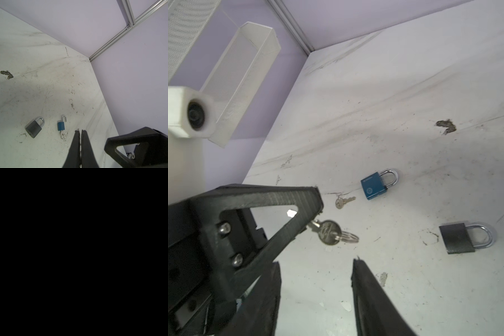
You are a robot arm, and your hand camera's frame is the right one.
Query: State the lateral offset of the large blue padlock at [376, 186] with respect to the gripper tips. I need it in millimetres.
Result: Right by 110 millimetres.
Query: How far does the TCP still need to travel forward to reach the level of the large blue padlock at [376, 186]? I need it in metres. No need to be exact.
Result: 0.21 metres.
